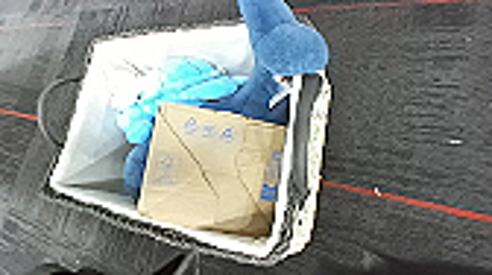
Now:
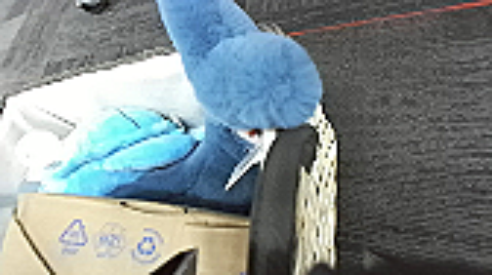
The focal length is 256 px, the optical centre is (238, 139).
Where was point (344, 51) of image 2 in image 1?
[343, 26]
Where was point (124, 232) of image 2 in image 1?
[216, 125]
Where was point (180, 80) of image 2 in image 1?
[235, 44]
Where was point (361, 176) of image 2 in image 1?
[343, 115]
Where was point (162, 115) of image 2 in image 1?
[212, 65]
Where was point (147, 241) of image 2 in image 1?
[228, 131]
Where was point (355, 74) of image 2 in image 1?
[349, 46]
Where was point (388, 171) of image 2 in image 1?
[360, 112]
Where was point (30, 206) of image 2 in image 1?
[168, 108]
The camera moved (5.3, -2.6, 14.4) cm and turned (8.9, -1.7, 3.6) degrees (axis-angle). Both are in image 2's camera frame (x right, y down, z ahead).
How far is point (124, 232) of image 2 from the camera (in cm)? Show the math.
Match in image 1: (216, 125)
Lens distortion: small
With the camera's turn undone = (216, 125) rotated by (-8.9, 1.7, -3.6) degrees = (224, 166)
Shift in x = 224 - 124 = 100 px
Pixels from centre = 224 - 238 = -14 px
Depth = (focal length * move right - pixels from centre * move ahead) / shift = (256 * 5.3 - (-14) * 14.4) / 100 = (1356.8 - (-201.6)) / 100 = 1558.4 / 100 = 15.6 cm
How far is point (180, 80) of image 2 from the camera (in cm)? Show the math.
Match in image 1: (235, 44)
Lens distortion: small
With the camera's turn undone = (235, 44) rotated by (-8.9, 1.7, -3.6) degrees = (238, 87)
Shift in x = 238 - 180 = 58 px
Pixels from centre = 238 - 238 = 0 px
Depth = (focal length * move right - pixels from centre * move ahead) / shift = (256 * 5.3 - 0 * 14.4) / 58 = (1356.8 - 0) / 58 = 1356.8 / 58 = 23.4 cm
